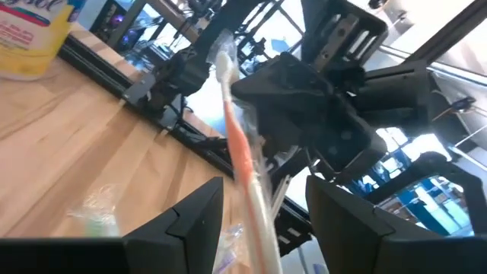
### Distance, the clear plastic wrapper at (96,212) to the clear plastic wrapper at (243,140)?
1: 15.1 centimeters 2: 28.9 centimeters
2

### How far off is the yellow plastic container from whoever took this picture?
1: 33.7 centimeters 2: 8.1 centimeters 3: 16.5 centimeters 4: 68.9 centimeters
1

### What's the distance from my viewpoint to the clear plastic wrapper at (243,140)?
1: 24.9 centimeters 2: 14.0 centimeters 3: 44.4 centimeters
2

